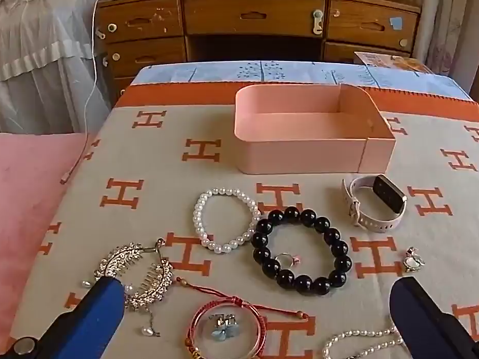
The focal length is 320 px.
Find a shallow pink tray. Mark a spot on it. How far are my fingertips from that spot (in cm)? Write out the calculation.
Where the fingertips would meet: at (253, 272), depth ≈ 13.1 cm
Shallow pink tray: at (291, 128), depth ≈ 41.1 cm
Forward = object depth - fingertip depth = 41.1 - 13.1 = 28.0 cm
Right of the fingertips ≈ 5.0 cm
Down from the fingertips ≈ -11.7 cm
Straight-line distance = √(forward² + right² + down²) = √(28.0² + 5.0² + (-11.7)²) = 30.8 cm
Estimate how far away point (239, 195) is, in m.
0.32
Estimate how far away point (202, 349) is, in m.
0.22
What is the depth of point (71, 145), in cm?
61.5
